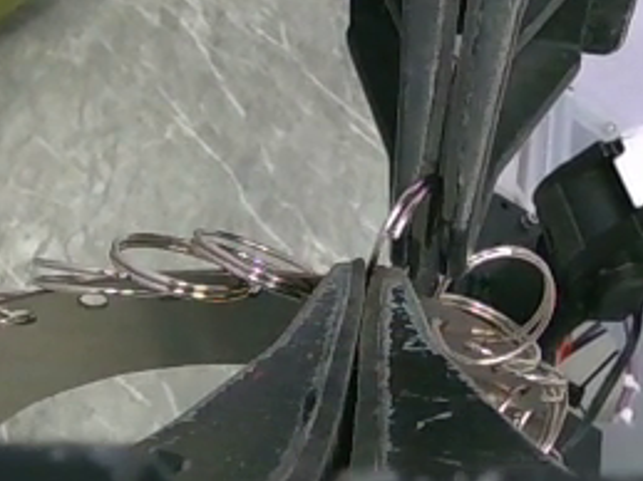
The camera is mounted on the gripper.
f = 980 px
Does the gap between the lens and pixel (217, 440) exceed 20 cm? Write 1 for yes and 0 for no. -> 0
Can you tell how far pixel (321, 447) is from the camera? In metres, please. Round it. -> 0.08 m.
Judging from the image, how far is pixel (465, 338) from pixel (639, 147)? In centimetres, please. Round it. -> 40 cm.
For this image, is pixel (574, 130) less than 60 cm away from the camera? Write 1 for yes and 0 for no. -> 0
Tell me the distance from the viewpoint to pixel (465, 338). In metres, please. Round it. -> 0.17 m.
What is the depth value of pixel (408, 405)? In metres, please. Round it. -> 0.09 m.
